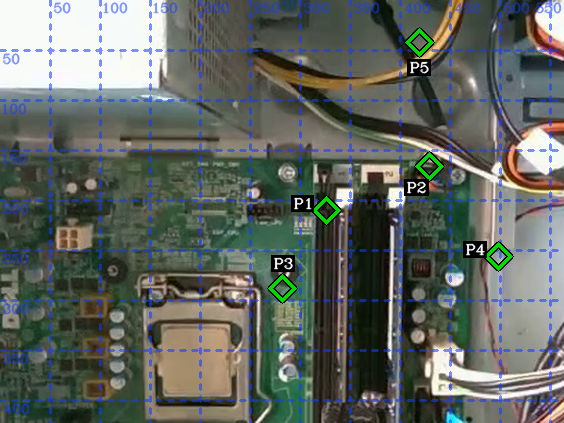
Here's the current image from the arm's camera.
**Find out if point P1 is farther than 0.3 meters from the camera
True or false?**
False.

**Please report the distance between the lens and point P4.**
0.248 meters.

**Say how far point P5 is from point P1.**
0.087 meters.

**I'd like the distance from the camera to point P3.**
0.242 meters.

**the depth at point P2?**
0.232 meters.

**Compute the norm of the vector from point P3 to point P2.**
0.084 meters.

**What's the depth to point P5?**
0.241 meters.

